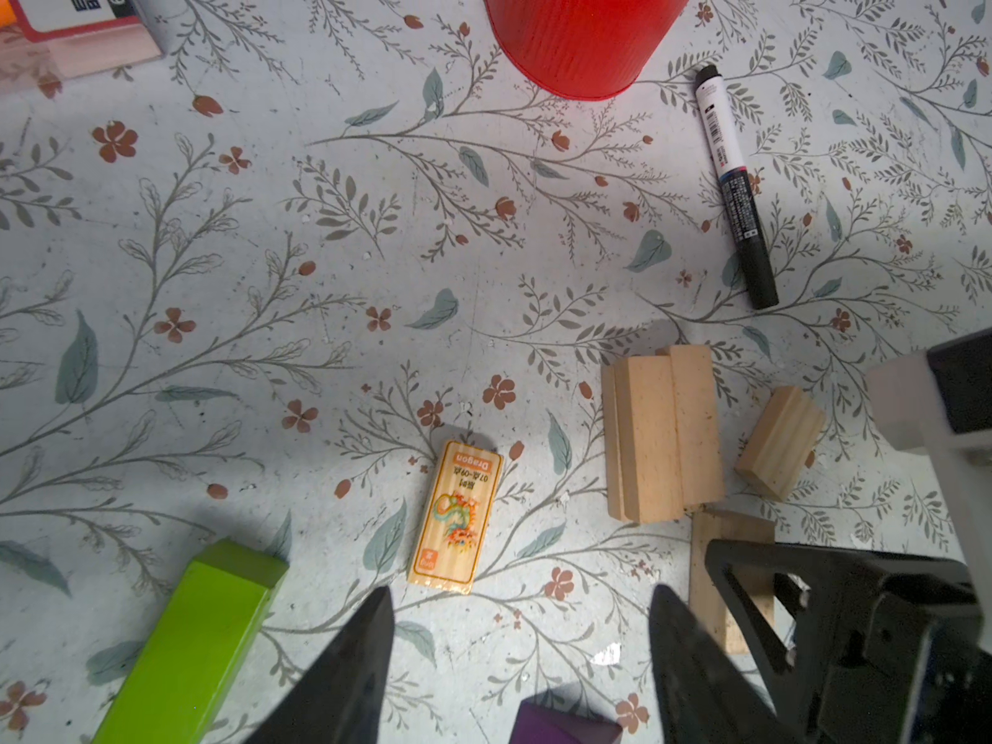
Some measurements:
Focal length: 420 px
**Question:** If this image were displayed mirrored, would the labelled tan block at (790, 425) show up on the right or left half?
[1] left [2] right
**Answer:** [1] left

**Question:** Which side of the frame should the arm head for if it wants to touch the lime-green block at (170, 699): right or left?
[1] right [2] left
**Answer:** [2] left

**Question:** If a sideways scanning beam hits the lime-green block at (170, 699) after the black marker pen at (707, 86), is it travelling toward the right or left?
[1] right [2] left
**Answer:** [2] left

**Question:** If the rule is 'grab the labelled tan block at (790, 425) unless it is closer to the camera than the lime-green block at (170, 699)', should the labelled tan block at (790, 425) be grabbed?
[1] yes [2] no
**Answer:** [1] yes

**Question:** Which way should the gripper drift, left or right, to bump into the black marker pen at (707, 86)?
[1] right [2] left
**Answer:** [1] right

